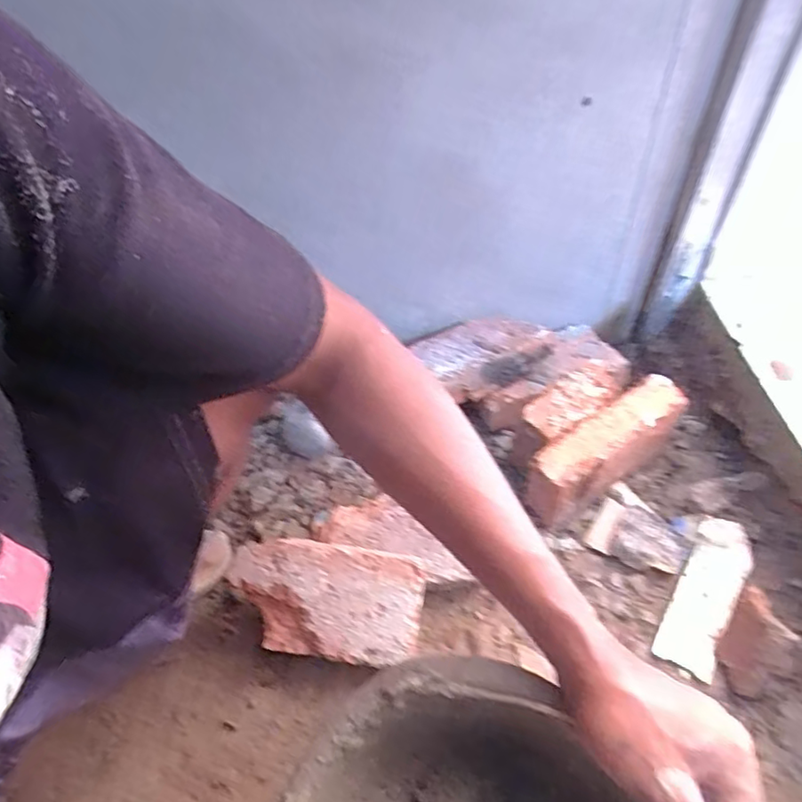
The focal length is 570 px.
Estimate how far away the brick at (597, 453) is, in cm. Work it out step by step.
Edge pixels: (531, 511), (680, 388)
Actual span ~ 22.2 cm
Apparent span = sqrt((680 - 531)**2 + (511 - 388)**2) = 193 px
Distance from the camera = focal length * actual span / apparent span = 570 * 22.2 / 193 = 65.6 cm
